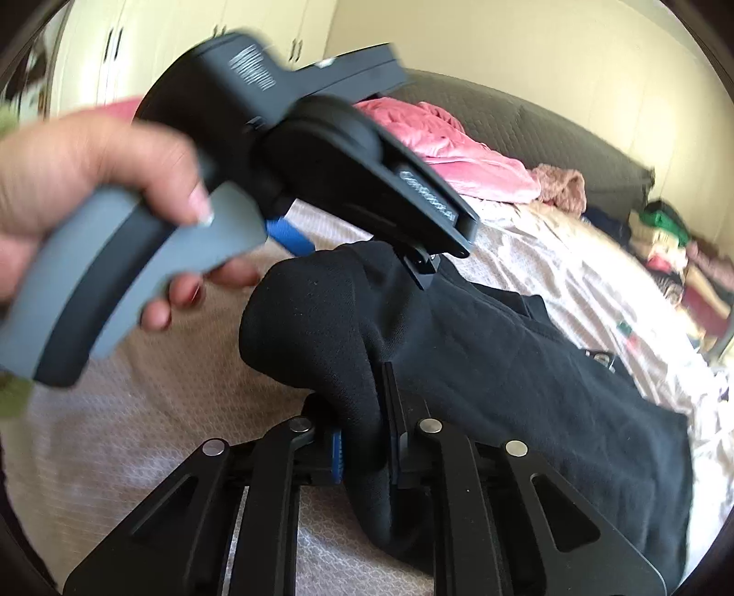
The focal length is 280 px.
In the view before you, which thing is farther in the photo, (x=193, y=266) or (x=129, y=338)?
(x=129, y=338)

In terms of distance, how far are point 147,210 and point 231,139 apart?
0.120ft

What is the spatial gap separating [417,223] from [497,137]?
194.5cm

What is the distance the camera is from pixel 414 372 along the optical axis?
0.479ft

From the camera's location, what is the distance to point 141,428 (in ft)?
0.321

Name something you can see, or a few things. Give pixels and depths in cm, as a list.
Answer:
- garment (526,375): 15.8 cm
- dark padded headboard (526,123): 136.0 cm

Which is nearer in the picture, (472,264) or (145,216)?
(145,216)

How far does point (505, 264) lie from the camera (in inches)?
12.46

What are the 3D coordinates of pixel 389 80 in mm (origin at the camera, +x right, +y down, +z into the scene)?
(12, -109, 108)

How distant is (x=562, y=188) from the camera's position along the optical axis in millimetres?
1140

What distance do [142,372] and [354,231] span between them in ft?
0.834

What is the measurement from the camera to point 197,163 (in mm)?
77

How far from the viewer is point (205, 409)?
12.2 cm

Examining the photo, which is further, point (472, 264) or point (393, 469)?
point (472, 264)

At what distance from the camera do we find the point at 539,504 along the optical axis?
0.043 m

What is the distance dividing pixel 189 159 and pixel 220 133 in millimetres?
14

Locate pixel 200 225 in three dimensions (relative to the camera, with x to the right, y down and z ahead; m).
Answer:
(-0.058, -0.027, 0.086)

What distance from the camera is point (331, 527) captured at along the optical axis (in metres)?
0.090
